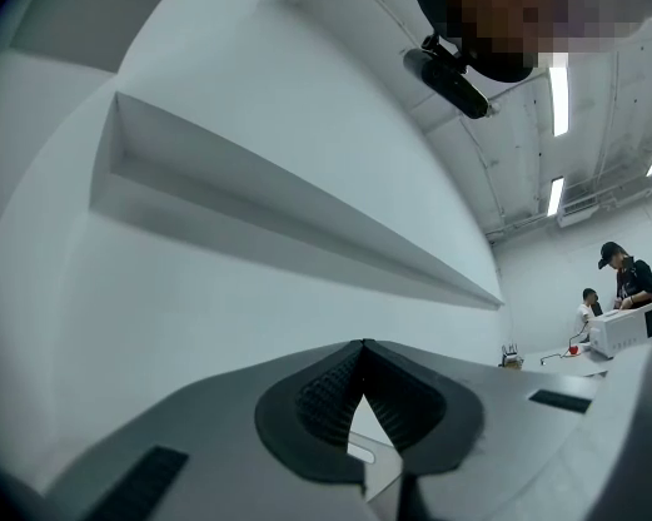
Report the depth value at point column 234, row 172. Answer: 13.9 inches.
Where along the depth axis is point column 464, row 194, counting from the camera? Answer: 91.1 inches.
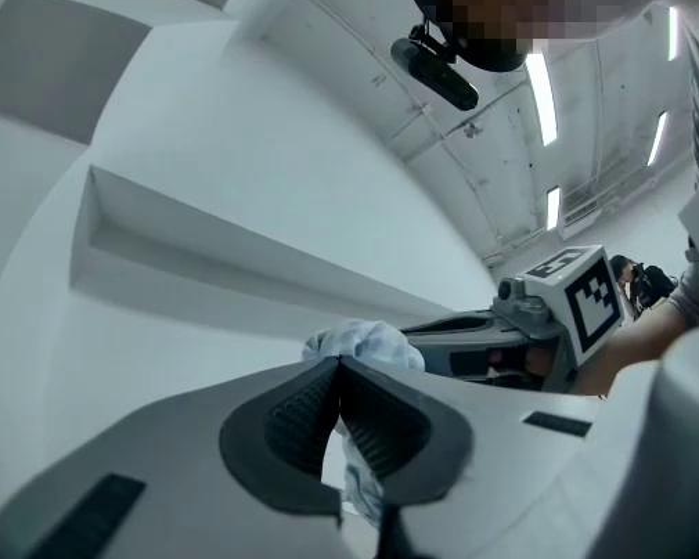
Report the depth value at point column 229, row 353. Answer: 14.6 inches.
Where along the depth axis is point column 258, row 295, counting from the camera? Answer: 18.3 inches.
